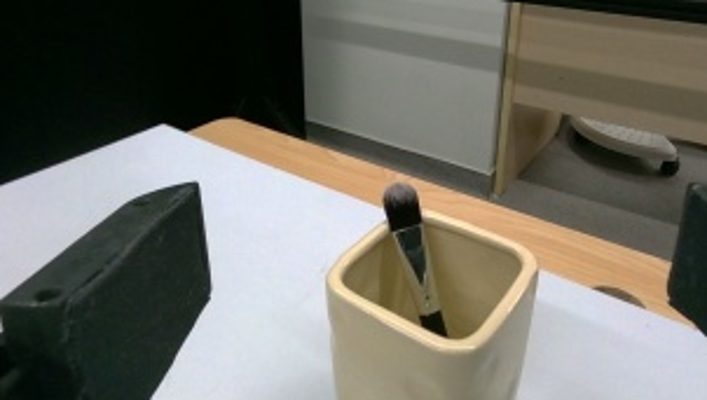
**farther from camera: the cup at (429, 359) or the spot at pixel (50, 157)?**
The spot at pixel (50, 157)

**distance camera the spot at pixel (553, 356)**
About 13 in

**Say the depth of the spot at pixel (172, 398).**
About 12 in

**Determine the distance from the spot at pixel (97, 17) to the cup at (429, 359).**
About 58 in

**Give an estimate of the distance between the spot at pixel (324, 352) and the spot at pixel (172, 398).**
About 4 in

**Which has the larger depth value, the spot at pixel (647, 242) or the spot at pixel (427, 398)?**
The spot at pixel (647, 242)

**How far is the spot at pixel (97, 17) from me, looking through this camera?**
About 54 in

